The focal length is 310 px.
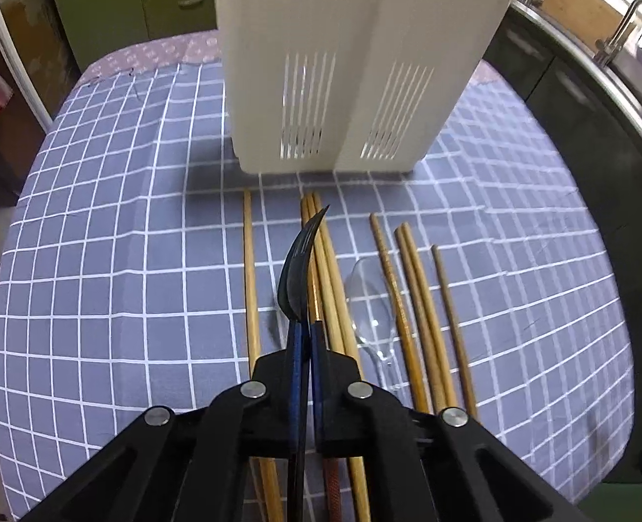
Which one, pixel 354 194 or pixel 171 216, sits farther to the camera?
pixel 354 194

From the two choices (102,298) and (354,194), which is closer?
(102,298)

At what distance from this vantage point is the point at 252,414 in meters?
0.064

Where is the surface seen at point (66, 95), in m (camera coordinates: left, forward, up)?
(1.146, 0.854, 0.755)

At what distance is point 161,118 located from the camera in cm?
21.7

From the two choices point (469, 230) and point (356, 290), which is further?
point (469, 230)

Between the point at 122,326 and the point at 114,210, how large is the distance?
86mm

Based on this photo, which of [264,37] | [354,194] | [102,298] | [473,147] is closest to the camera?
[264,37]

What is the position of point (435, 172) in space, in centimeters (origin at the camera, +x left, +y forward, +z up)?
(-9.5, 22.9, 7.1)

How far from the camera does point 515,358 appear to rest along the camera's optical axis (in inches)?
6.96

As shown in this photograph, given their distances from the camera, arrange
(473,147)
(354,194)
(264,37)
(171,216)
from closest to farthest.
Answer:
1. (264,37)
2. (171,216)
3. (354,194)
4. (473,147)

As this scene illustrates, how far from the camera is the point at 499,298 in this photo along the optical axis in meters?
0.193

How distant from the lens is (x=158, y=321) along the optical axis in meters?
0.156

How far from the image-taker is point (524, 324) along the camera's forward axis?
7.40 inches

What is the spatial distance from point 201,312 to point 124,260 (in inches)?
2.57

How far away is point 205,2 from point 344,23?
5.153 ft

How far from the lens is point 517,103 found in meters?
0.322

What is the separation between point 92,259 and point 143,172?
7.5cm

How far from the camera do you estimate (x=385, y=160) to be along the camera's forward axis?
0.674 feet

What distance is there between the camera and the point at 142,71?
24.7 centimetres

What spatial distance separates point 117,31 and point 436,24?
1628 millimetres

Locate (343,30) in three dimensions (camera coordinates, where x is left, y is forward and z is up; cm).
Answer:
(-1.2, 10.7, 10.2)

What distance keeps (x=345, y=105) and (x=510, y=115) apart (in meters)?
0.290
